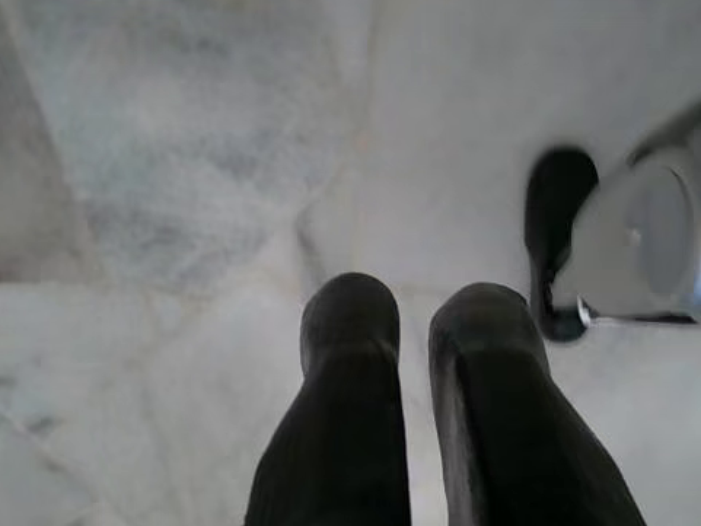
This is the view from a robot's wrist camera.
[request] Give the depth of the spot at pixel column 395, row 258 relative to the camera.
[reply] 61.4 cm.
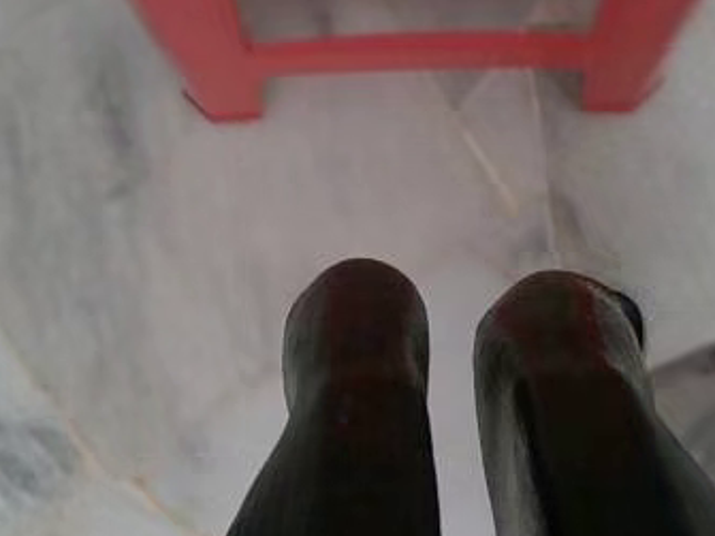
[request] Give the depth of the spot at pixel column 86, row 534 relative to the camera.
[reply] 66.1 cm.
